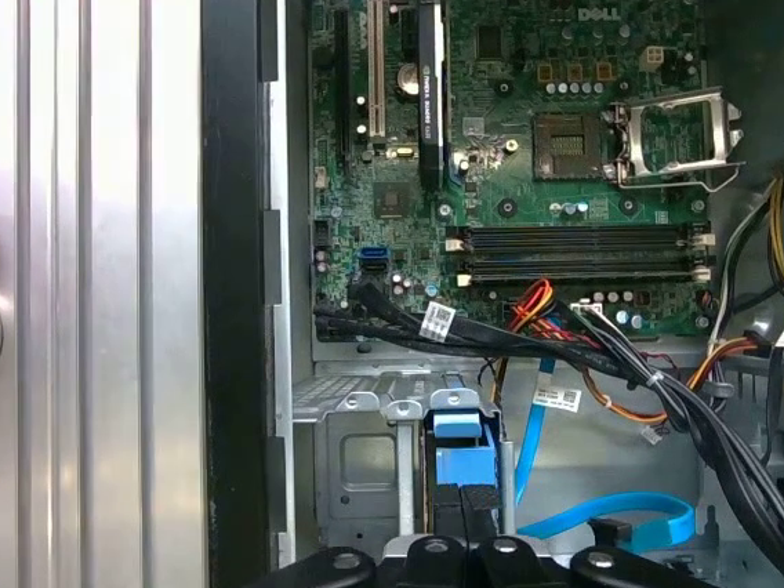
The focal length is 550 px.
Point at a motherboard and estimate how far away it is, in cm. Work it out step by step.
Pixel: (476, 84)
Edges: (312, 149), (707, 149)
Size in pixels = 707 − 312 = 395 px
Actual size ≈ 24.2 cm
Depth = focal length × actual size / size in pixels = 550 × 24.2 / 395 = 33.7 cm
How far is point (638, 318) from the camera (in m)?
0.33
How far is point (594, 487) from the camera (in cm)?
35.2
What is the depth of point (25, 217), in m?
0.36
